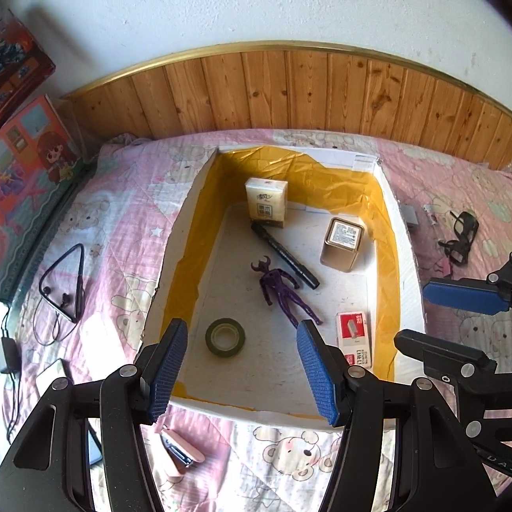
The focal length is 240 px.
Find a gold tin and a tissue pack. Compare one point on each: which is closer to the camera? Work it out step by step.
Gold tin: at (341, 243), depth ~ 28.1 cm
Tissue pack: at (266, 200), depth ~ 32.5 cm
Compare the depths: 28.1 < 32.5
Answer: gold tin
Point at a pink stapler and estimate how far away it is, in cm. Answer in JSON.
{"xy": [180, 453], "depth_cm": 19.8}
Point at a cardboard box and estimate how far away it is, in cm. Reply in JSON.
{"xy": [180, 243], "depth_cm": 24.8}
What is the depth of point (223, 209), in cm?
37.4
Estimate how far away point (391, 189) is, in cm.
22.4
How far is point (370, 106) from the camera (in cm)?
42.5
